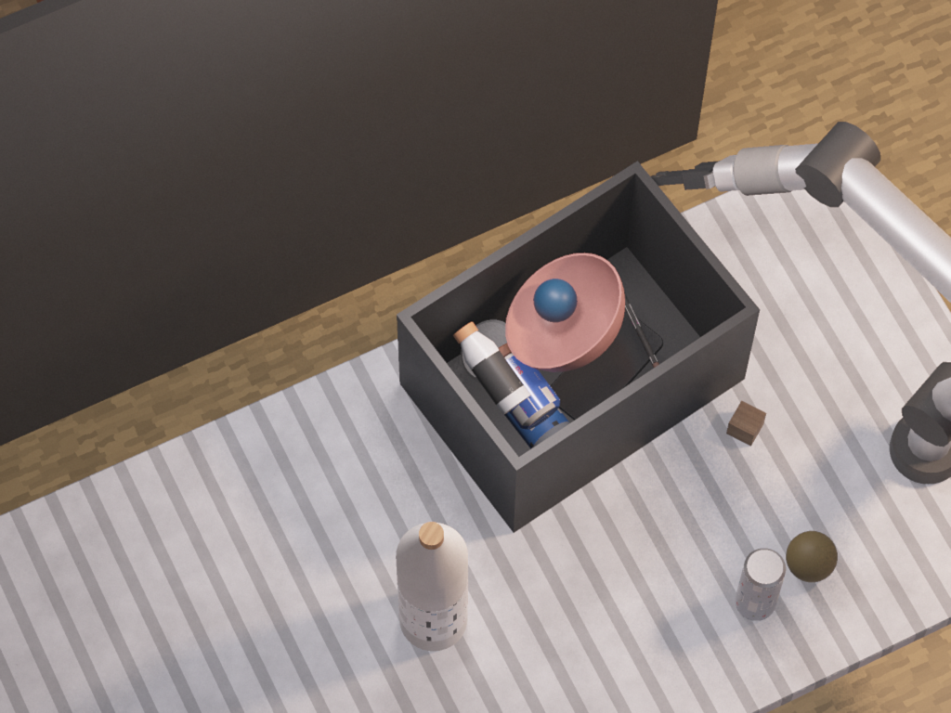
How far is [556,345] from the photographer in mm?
3826

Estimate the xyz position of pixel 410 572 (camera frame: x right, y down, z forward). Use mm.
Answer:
(-79, 261, 3588)

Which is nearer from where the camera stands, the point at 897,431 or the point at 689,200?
the point at 897,431

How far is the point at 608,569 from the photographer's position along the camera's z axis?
12.636 ft

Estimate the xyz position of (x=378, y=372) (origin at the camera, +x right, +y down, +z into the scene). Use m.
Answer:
(-0.129, 0.022, 3.963)

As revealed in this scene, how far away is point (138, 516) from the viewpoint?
12.723 ft

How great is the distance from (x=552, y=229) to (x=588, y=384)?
0.709 ft

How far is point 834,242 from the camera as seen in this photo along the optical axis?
4045 mm

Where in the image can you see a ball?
(812, 556)

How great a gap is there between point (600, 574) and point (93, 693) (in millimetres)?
668

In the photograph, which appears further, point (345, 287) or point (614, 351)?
point (345, 287)

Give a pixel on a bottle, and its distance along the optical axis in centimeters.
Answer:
(432, 586), 358.8 centimeters

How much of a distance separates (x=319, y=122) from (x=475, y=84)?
0.260 m

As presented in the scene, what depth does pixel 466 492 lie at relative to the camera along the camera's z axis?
389.4cm

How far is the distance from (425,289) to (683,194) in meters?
0.444

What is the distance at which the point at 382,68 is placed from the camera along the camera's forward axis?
4.102m

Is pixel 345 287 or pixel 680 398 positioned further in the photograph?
pixel 345 287

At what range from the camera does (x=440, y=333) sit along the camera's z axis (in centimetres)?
386.6

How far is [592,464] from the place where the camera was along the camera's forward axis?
384.7 centimetres
